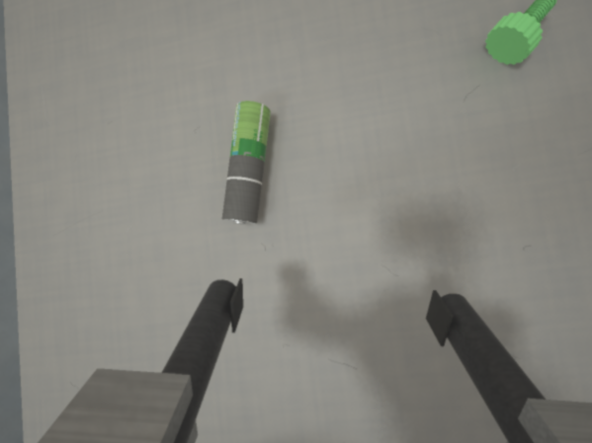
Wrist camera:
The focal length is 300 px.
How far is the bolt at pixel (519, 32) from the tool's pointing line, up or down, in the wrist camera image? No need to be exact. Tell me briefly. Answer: 10 centimetres up relative to the gripper axis.
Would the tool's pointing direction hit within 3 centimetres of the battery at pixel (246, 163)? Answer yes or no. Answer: no
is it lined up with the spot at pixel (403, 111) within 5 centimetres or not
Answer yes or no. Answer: no
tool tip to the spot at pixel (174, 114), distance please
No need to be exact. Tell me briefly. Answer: 17 centimetres from the fingertips.
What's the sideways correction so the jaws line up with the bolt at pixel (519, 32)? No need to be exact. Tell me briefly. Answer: It comes to 9 centimetres right.
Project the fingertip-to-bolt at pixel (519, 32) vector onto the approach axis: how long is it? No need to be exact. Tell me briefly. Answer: Close to 8 centimetres.
